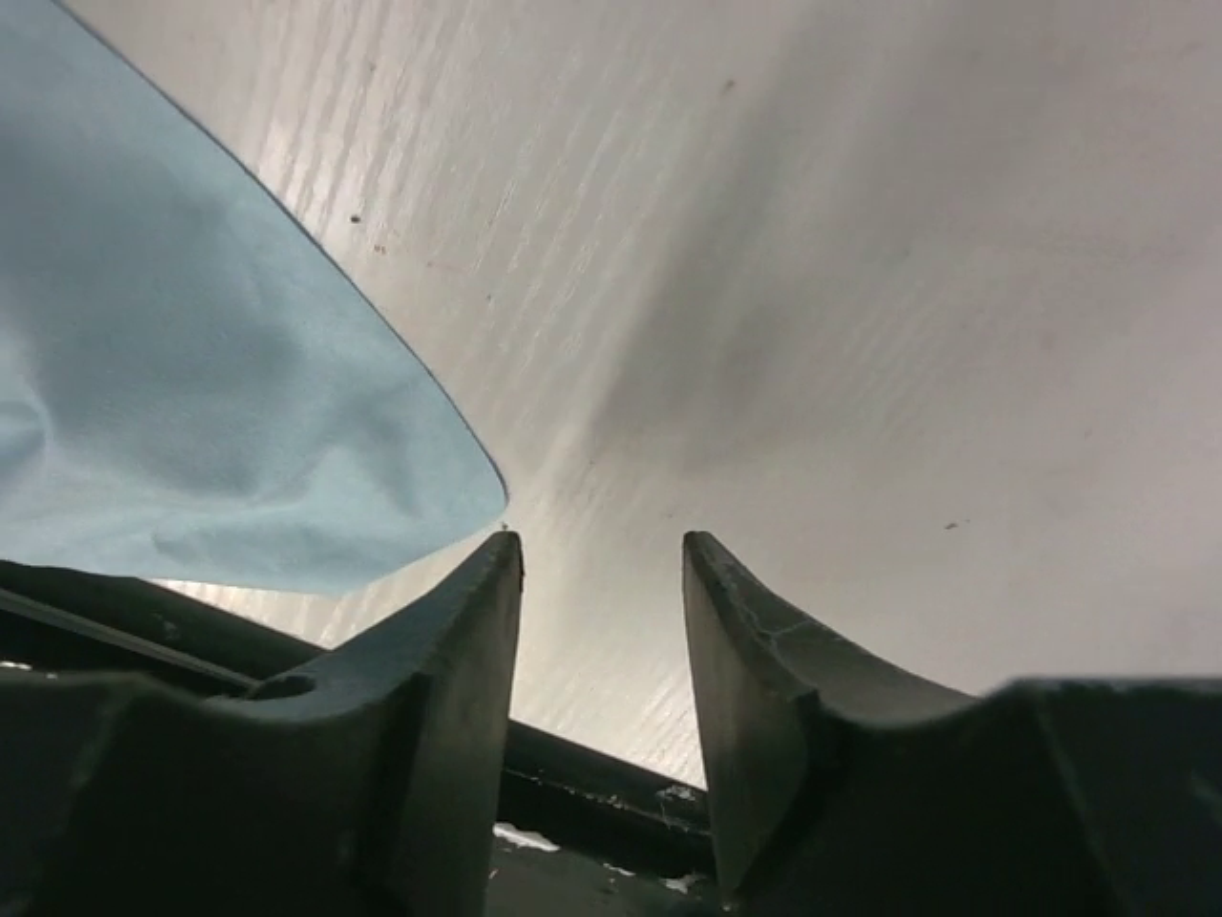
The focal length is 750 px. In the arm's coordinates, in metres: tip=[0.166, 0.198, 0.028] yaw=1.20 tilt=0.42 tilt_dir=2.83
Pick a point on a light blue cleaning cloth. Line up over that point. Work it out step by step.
Light blue cleaning cloth: at (218, 419)
Going straight down, the gripper lands at: (605, 489)
Error right in the image ≈ -0.085 m
Error up in the image ≈ 0.016 m
Image right, in the arm's axes = (cos(yaw), sin(yaw)) = (cos(1.20), sin(1.20)) = (0.362, 0.932)
Image up, in the arm's axes = (-sin(yaw), cos(yaw)) = (-0.932, 0.362)
Move = error right × image right + error up × image up = -0.085 × (0.362, 0.932) + 0.016 × (-0.932, 0.362) = (-0.046, -0.073) m
Goal = tip + move = (0.166, 0.198) + (-0.046, -0.073) = (0.120, 0.125) m
Distance to move = √((-0.046)² + (-0.073)²) = 0.086 m
Lined up already (within 0.02 m)? 0.086 ≥ 0.02, so no
